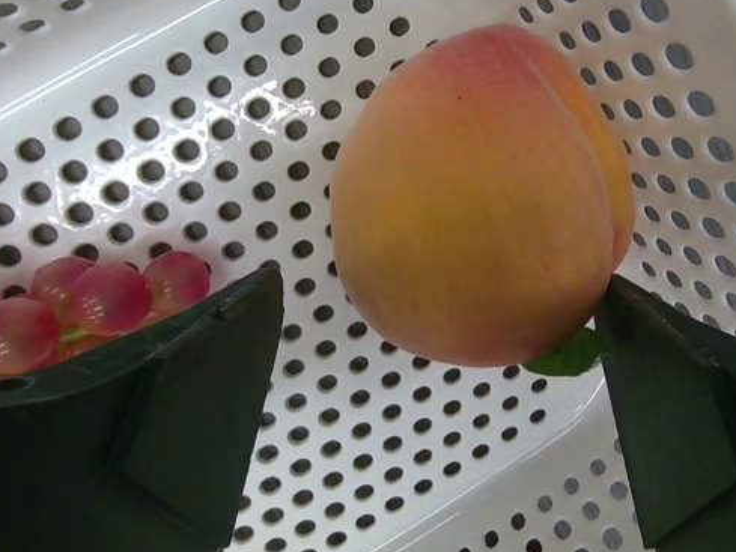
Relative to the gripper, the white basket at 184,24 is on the left.
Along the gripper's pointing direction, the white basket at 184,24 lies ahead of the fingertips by 6 centimeters.
